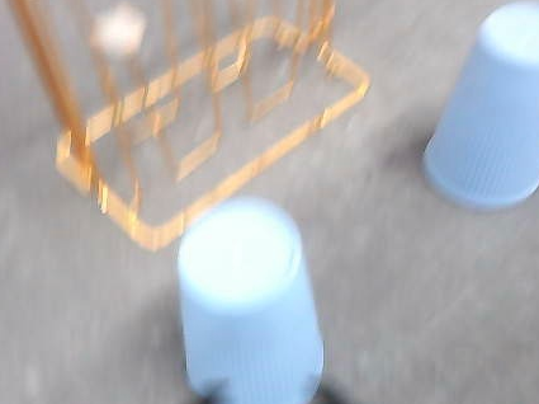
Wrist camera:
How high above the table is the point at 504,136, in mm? roughly 57 mm
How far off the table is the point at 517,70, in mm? roughly 104 mm
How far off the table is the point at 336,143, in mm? roughly 0 mm
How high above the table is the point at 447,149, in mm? roughly 27 mm
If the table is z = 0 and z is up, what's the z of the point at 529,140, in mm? roughly 54 mm
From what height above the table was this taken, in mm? roughly 327 mm
